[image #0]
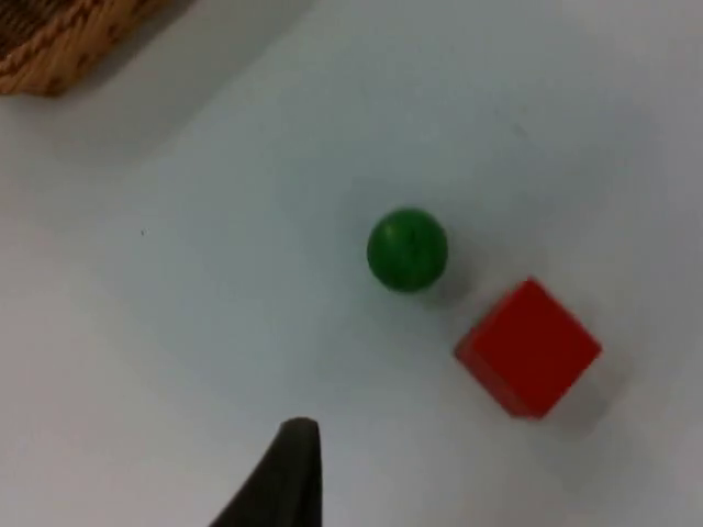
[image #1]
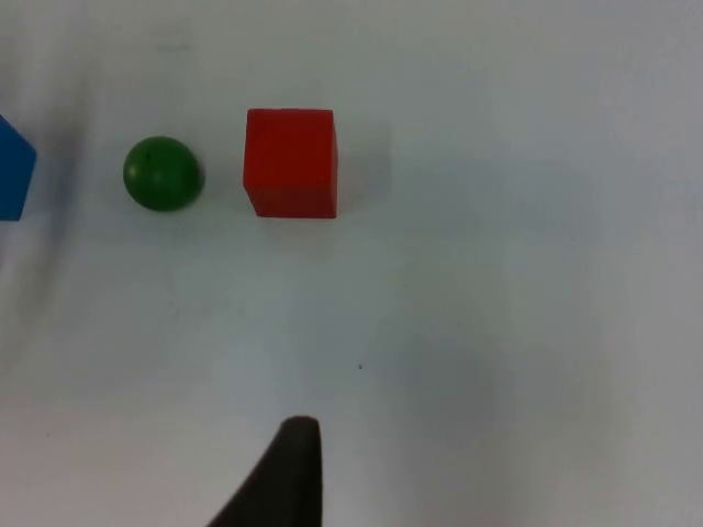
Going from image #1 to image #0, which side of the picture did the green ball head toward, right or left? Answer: right
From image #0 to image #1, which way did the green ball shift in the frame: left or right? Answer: left
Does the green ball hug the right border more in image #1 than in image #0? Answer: no
